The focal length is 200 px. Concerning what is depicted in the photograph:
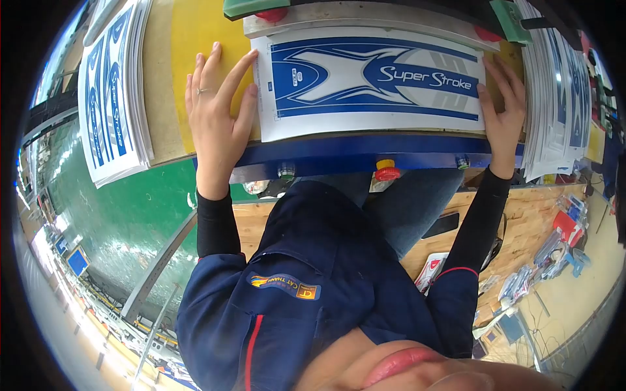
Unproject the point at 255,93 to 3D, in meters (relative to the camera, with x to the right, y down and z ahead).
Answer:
(-0.078, -0.117, 0.194)

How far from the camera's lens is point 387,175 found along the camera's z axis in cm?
29.4

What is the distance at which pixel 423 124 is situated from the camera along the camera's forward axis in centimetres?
21.7

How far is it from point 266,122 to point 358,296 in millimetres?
234

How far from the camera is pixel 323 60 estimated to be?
18.4 centimetres

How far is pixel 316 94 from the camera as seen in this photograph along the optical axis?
0.20 metres

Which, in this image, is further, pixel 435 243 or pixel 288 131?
pixel 435 243

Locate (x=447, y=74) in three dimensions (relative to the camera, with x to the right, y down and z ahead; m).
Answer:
(0.152, -0.155, 0.180)

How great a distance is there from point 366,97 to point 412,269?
0.74 meters

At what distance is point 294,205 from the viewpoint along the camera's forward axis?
453 millimetres

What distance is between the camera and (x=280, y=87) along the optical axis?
19.8cm

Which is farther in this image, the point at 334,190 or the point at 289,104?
the point at 334,190

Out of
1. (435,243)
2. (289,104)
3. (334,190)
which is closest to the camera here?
(289,104)

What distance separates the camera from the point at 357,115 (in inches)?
8.43

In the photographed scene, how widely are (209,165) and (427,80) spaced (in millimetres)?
282

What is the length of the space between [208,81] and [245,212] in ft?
1.60

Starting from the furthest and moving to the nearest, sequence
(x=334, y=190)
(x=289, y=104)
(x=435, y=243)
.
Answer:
(x=435, y=243) > (x=334, y=190) > (x=289, y=104)

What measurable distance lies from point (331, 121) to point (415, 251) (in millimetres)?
642

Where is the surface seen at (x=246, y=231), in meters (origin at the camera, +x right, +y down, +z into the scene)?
(-0.266, 0.113, 0.635)

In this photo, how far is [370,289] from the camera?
0.774 feet

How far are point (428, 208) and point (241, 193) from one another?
1.46m

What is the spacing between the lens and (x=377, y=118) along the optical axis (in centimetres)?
21.5
